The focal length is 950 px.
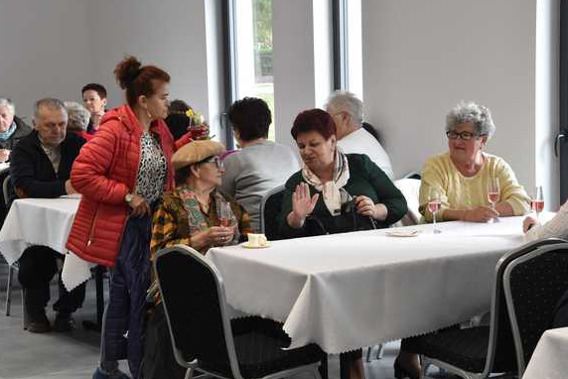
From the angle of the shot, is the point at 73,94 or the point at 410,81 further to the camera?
the point at 73,94

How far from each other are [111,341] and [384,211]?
4.52 ft

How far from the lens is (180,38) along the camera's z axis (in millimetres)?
8749

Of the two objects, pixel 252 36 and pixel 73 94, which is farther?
pixel 73 94

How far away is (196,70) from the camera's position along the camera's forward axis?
859 centimetres

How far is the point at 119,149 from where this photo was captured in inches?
166

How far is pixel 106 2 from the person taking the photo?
9978 mm

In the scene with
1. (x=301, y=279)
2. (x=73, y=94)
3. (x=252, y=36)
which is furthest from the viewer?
(x=73, y=94)

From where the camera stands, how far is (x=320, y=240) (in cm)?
378

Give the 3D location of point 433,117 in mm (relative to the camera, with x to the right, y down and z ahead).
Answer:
(971, -468, 6136)

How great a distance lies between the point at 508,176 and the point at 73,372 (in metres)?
2.34

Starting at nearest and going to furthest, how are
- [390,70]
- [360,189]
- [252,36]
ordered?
1. [360,189]
2. [390,70]
3. [252,36]

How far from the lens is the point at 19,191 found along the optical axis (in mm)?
5666

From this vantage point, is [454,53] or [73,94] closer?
[454,53]

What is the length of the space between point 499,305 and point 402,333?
46cm

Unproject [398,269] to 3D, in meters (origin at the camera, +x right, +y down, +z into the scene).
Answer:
(0.40, 0.28, 3.29)

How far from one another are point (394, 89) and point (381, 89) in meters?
0.13

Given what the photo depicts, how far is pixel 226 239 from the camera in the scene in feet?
12.5

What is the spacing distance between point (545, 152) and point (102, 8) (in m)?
6.00

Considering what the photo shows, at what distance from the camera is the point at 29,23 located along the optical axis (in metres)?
9.96

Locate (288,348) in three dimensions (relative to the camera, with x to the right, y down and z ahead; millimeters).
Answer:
(15, 536, 3184)

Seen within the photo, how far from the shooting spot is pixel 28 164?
5517mm

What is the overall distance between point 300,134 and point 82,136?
2.39m
